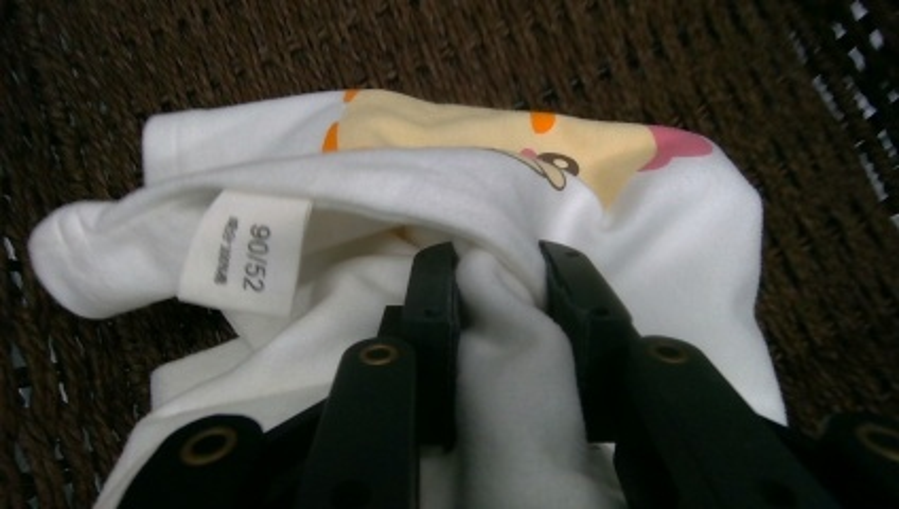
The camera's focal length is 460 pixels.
### Determine the physical width of the size tag.
25 millimeters

